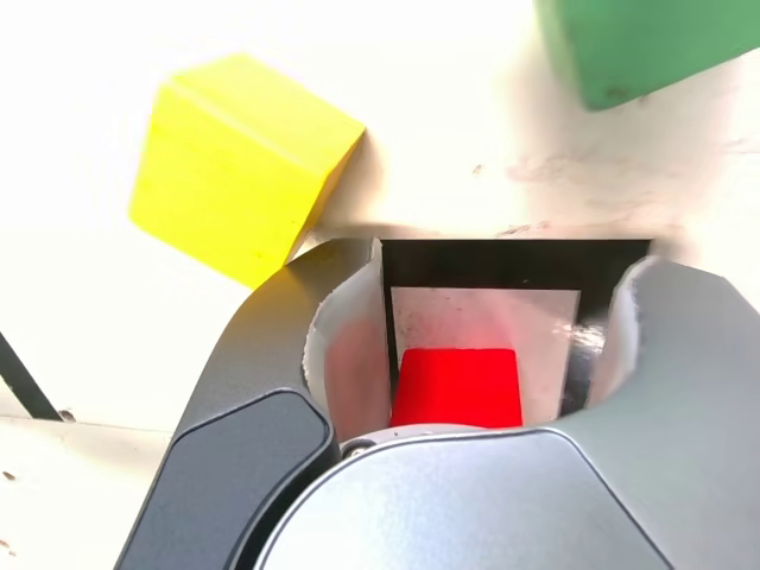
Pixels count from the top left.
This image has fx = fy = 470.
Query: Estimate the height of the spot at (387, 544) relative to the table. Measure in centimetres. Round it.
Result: 11
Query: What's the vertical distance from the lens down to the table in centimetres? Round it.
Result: 13
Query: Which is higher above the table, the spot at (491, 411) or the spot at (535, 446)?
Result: spot at (535, 446)
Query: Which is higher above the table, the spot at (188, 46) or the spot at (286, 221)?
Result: spot at (286, 221)
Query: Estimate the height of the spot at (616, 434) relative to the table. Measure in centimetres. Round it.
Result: 9
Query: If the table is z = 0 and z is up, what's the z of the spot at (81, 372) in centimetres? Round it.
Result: 0
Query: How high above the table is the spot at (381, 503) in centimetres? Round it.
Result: 10
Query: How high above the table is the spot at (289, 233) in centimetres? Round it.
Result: 4
